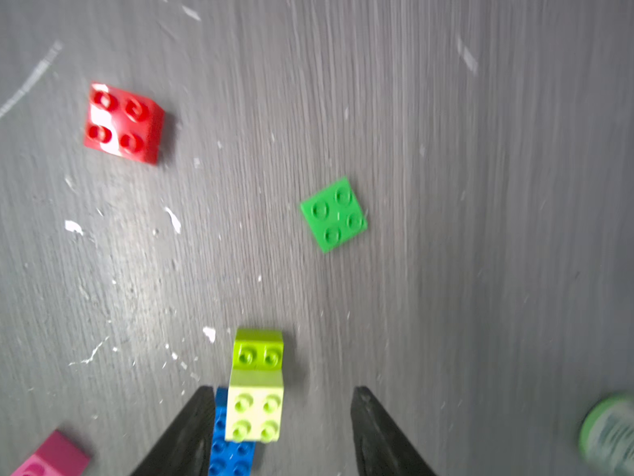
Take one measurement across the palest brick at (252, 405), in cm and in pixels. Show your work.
Real span ≈ 3.0 cm
Edges: (228, 404), (281, 407)
Apparent span = √((281 - 228)² + (407 - 404)²) = 53 px
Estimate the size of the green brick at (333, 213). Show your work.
Real span ≈ 3.2 cm
Edges: (321, 191), (348, 240)
Apparent span = √((348 - 321)² + (240 - 191)²) = 56 px
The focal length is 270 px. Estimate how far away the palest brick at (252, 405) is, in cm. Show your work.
Distance = focal length · real span / apparent span = 270 · 3.0 / 53 = 15.3 cm
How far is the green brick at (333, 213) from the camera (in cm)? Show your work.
Distance = focal length · real span / apparent span = 270 · 3.2 / 56 = 15.4 cm
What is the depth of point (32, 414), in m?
0.183
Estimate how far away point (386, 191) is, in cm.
18.3
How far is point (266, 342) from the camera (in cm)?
17.1
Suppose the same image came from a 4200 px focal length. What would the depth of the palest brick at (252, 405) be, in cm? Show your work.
Distance = focal length · real span / apparent span = 4200 · 3.0 / 53 = 237.7 cm
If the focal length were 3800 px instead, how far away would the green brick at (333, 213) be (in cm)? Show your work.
Distance = focal length · real span / apparent span = 3800 · 3.2 / 56 = 217.1 cm
